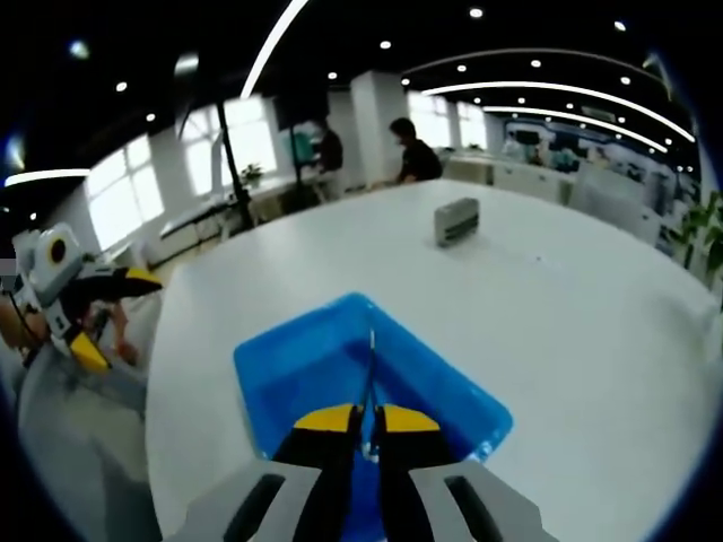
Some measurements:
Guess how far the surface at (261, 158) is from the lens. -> Roughly 346.2 centimetres from the viewpoint.
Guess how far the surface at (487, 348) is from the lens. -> Roughly 20.5 centimetres from the viewpoint.
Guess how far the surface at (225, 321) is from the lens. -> Roughly 29.7 centimetres from the viewpoint.
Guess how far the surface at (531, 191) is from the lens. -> Roughly 182.0 centimetres from the viewpoint.
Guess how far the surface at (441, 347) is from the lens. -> Roughly 21.8 centimetres from the viewpoint.
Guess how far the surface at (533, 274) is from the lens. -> Roughly 29.4 centimetres from the viewpoint.
